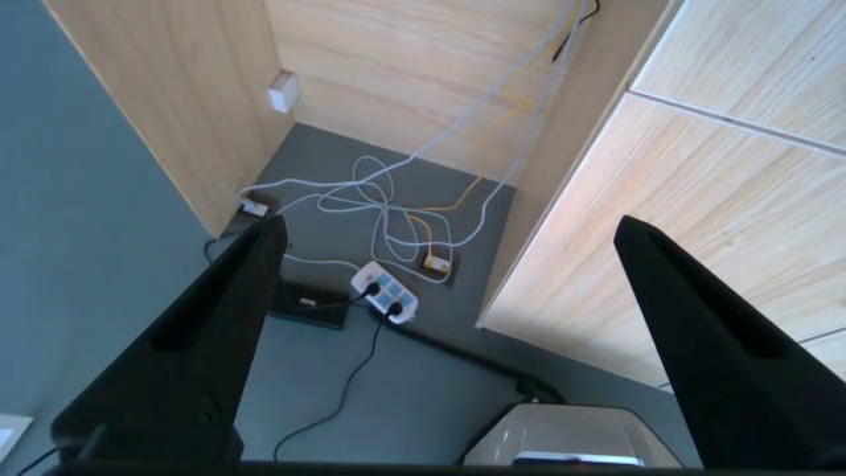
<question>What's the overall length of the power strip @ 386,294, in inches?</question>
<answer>7.2 inches.</answer>
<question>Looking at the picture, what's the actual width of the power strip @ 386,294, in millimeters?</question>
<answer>89 millimeters.</answer>
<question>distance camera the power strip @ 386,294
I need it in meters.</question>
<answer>1.092 meters.</answer>
